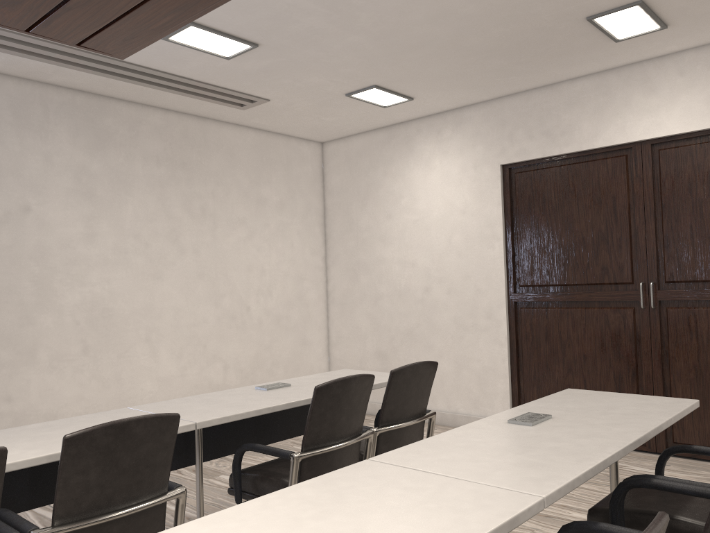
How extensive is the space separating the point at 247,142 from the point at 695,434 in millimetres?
4567

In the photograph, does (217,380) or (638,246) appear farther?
(217,380)

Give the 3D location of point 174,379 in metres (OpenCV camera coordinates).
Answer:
(-1.57, 0.98, 5.34)

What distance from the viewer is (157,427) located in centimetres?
195

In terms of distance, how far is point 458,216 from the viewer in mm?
5659

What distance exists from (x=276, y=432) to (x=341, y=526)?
2.24 metres

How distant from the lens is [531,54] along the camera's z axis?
439 centimetres

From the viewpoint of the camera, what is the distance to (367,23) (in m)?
3.78

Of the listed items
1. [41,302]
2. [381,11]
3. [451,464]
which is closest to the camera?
[451,464]

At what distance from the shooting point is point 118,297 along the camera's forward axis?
5.00 metres

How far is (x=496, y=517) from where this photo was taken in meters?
1.39

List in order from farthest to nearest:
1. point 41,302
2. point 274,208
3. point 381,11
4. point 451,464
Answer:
point 274,208, point 41,302, point 381,11, point 451,464

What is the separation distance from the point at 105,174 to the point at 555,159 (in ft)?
12.1

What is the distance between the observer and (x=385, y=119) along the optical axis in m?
5.98

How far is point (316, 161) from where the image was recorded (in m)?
6.77

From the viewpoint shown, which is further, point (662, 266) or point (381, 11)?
point (662, 266)

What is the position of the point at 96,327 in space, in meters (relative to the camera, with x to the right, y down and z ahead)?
(-2.04, 0.48, 4.85)

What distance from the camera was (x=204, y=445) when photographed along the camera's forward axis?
3.17 m

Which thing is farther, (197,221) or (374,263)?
(374,263)

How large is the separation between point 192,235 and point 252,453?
1.99 m

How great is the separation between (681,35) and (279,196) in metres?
3.79

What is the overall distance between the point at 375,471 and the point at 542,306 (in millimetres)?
3752

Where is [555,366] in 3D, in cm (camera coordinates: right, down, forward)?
(166, 83, 509)
